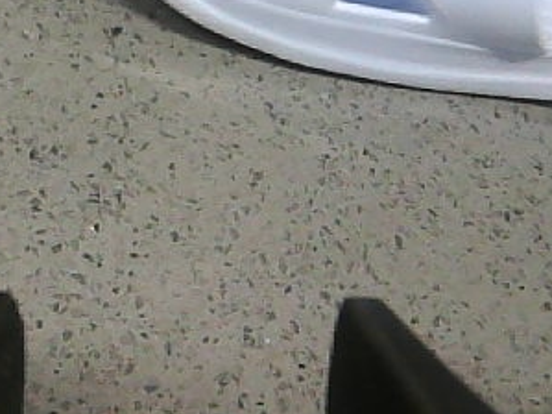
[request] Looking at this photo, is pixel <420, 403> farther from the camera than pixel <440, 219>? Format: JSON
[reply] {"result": false}
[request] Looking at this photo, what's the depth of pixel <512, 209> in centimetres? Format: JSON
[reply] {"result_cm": 29.5}
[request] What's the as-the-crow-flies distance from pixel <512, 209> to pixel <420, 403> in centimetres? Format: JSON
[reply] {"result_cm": 21.3}
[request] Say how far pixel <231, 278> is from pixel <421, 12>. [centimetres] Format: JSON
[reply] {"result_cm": 9.9}
